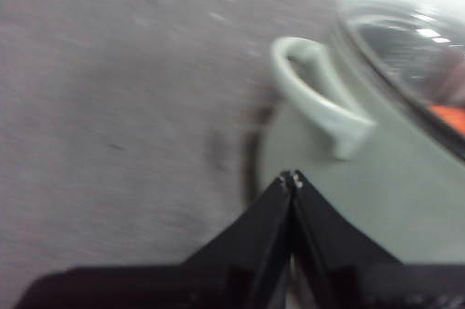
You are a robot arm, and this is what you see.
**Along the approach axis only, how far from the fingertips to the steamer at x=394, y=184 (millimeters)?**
57

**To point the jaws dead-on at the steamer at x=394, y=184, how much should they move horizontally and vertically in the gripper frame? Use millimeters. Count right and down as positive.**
45, 30

